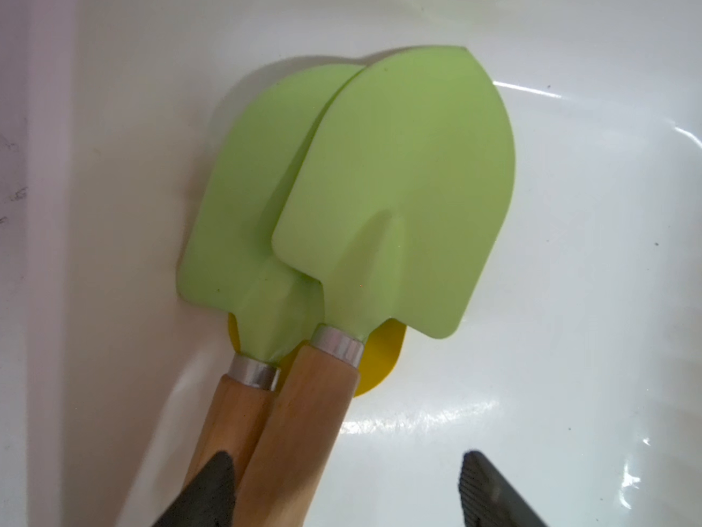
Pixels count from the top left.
The shovel @ (396, 206): how far in front of the fingers, along the direction the hand points? In cm, please. A rough figure will do.
6 cm

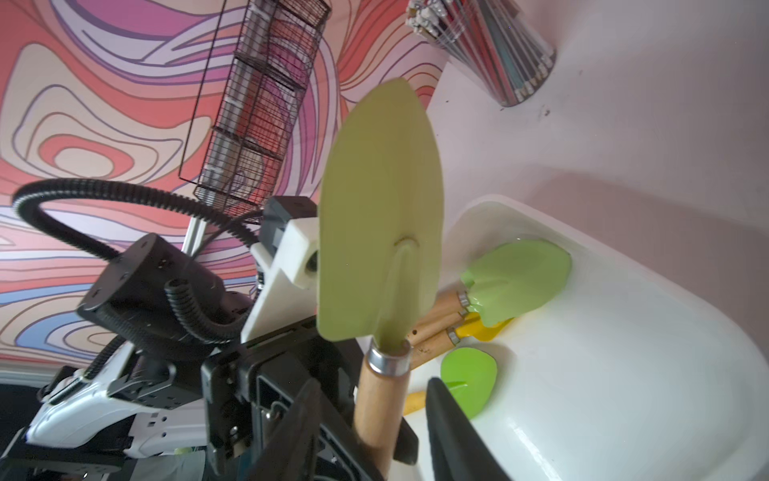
The handle @ (423, 331): how far in front of the fingers, along the direction the hand points? In cm, please. A rough figure will do.
20 cm

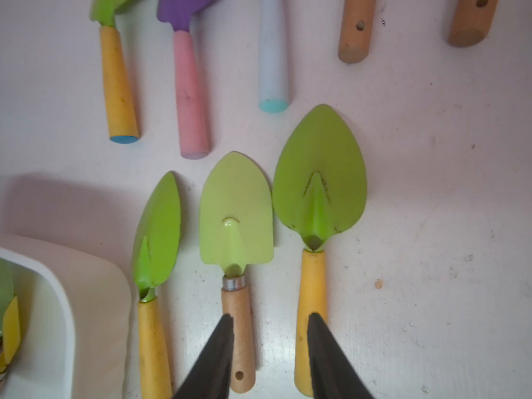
The handle @ (152, 348): how far in front of the fingers, along the direction the hand points? In cm, please. A rough figure will do.
6 cm

